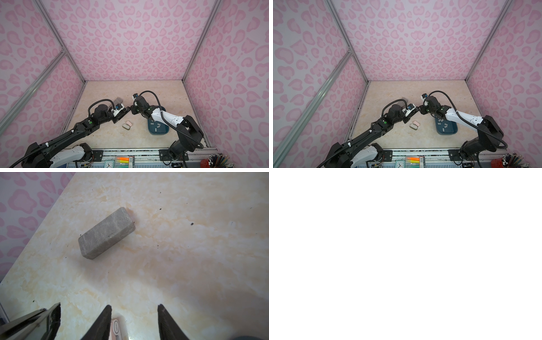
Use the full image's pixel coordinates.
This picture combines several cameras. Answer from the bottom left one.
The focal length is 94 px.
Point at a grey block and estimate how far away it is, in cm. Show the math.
Position in the image: (105, 233)
Opposite edges: (80, 252), (130, 216)
Apparent span = √((130 − 80)² + (252 − 216)²) = 62 px
Actual span ≈ 15.8 cm
Depth = focal length × actual span ÷ apparent span = 94 × 15.8 ÷ 62 = 24.0 cm
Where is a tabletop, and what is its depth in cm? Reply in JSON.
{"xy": [189, 245], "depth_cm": 21.3}
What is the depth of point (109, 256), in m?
0.266
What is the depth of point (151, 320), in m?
0.192
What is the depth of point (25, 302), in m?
0.308
